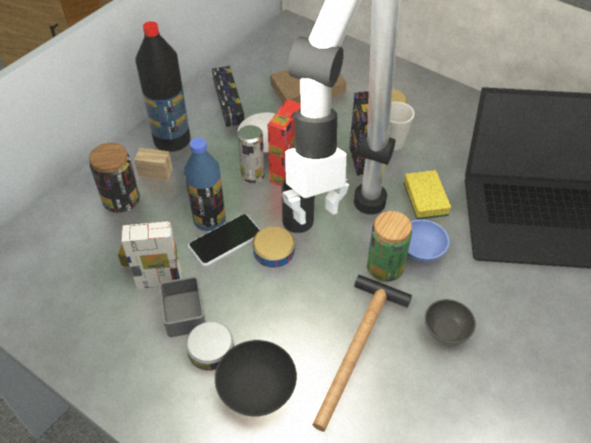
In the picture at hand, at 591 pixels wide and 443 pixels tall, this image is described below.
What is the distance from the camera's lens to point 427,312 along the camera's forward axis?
122.5 centimetres

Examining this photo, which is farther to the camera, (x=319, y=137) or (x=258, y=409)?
(x=258, y=409)

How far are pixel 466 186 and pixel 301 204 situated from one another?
0.394 meters

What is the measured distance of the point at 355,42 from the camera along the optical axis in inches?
70.90

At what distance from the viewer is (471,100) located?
1.653 m

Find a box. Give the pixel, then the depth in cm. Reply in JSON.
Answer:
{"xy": [151, 254], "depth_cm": 121.1}

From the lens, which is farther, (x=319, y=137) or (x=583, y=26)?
(x=583, y=26)

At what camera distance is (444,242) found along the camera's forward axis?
1.341 meters

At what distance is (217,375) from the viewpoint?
1.134 metres

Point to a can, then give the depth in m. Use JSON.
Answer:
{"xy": [208, 344], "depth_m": 1.178}

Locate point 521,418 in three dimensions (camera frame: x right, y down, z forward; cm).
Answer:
(38.6, 33.7, 113.0)

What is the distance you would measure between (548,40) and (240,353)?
3.186ft

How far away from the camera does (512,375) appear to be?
46.50 inches

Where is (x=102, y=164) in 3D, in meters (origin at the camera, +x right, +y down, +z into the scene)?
(-0.383, -0.113, 1.313)

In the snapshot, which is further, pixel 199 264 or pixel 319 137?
pixel 199 264

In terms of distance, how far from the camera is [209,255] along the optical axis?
1336 mm

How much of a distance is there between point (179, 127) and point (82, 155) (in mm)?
244

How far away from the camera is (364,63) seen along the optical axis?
5.725ft

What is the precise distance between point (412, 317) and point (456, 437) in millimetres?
239
